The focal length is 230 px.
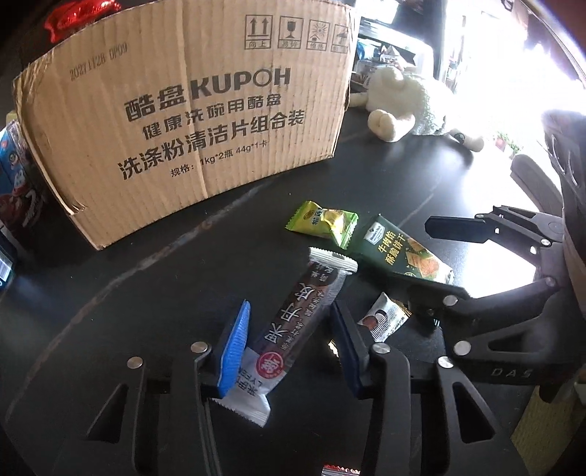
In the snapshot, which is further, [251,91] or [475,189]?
[475,189]

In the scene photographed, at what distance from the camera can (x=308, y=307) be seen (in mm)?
112

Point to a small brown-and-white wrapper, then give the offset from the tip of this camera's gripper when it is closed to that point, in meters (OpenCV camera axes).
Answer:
(383,319), offset (0.054, 0.006, -0.013)

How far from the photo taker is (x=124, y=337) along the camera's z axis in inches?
4.12

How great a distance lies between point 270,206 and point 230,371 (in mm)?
125

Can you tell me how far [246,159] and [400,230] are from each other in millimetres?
125

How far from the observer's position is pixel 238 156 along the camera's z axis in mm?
147

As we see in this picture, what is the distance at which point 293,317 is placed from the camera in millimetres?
111

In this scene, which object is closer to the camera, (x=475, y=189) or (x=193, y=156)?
(x=193, y=156)

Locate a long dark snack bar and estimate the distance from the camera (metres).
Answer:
(299, 311), 0.111 metres

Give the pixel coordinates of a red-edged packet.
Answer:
[339,471]

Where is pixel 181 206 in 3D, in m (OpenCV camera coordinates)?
(-0.081, -0.031, 0.151)

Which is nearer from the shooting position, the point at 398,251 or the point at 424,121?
the point at 398,251

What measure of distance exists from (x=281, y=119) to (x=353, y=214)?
0.284 ft

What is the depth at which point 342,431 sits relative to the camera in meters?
0.090

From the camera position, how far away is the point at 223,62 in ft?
0.286

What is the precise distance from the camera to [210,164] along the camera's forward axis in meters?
0.139

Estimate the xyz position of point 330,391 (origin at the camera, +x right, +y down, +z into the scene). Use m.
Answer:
(0.021, 0.077, 0.103)

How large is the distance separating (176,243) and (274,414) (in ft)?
0.416

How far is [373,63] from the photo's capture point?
1.133 feet
